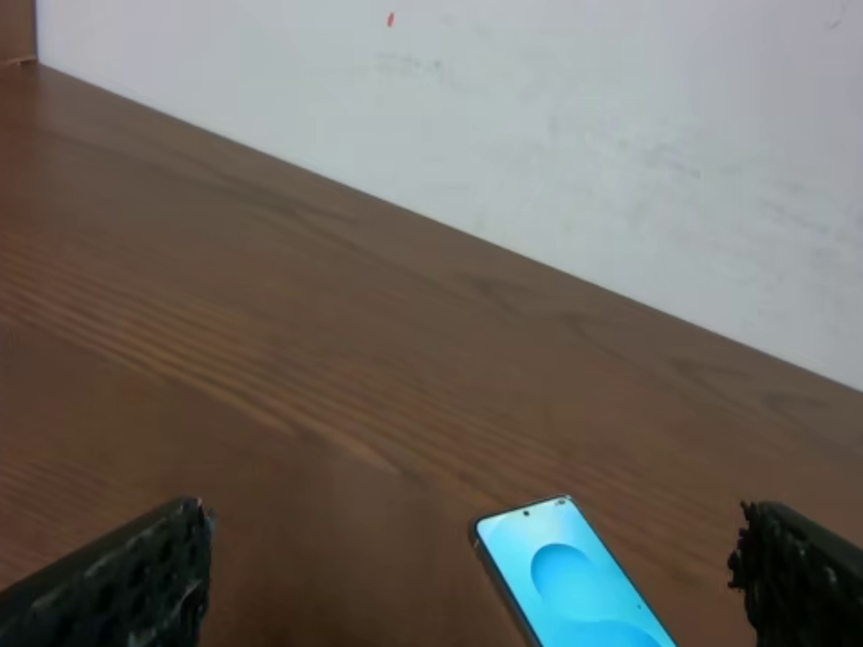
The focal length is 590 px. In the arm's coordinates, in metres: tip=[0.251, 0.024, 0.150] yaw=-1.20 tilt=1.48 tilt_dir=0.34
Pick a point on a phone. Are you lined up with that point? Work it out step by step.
Phone: pixel (580, 608)
Going straight down, the gripper lands: below the image
Offset right in the image: about 0.107 m
Offset up in the image: about 0.102 m
Image right, in the arm's axes = (cos(yaw), sin(yaw)) = (cos(-1.20), sin(-1.20)) = (0.362, -0.932)
Image up, in the arm's axes = (-sin(yaw), cos(yaw)) = (0.932, 0.362)
Move = offset right * image right + offset up * image up = 0.107 * (0.362, -0.932) + 0.102 * (0.932, 0.362) = (0.134, -0.063) m
Goal = tip + move = (0.251, 0.024) + (0.134, -0.063) = (0.385, -0.039) m
Distance to move = sqrt(0.134^2 + (-0.063)^2) = 0.148 m
Lined up (within 0.02 m)? 0.148 >= 0.02, so no
